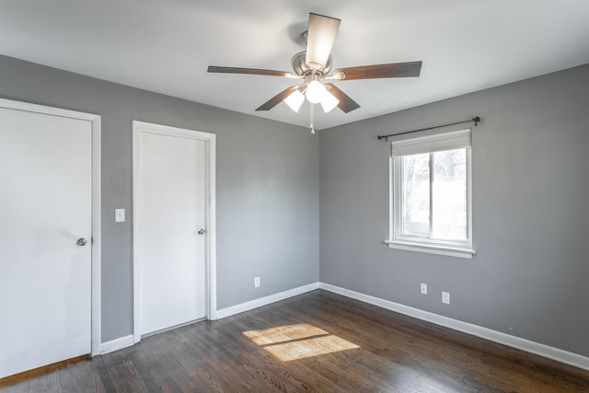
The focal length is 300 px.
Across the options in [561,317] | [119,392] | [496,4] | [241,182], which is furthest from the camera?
[241,182]

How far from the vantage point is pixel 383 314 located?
3.46 meters

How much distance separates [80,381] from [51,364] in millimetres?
373

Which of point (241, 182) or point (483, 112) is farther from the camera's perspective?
point (241, 182)

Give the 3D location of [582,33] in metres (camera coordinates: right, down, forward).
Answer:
(1.84, -1.04, 1.93)

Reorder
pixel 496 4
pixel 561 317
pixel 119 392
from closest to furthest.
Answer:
pixel 496 4
pixel 119 392
pixel 561 317

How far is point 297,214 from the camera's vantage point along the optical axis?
423 centimetres

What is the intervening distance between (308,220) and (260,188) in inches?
37.6

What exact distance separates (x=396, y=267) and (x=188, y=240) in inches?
93.7

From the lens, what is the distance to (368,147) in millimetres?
3842

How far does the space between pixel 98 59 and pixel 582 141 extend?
3779 millimetres

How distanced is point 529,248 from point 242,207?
2.87 metres

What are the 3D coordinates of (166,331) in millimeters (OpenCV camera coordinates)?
(-1283, 1352, 3018)

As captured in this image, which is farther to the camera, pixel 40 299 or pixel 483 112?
pixel 483 112

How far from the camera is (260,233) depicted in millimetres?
3807

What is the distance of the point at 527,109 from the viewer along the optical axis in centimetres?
264

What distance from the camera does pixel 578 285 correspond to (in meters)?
2.39

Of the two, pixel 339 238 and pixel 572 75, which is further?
pixel 339 238

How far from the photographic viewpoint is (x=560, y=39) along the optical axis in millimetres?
1994

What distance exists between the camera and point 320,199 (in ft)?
14.7

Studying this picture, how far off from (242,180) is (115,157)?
135 cm

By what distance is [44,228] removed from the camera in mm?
2346

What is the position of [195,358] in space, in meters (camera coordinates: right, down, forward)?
(-0.83, 1.36, 2.53)
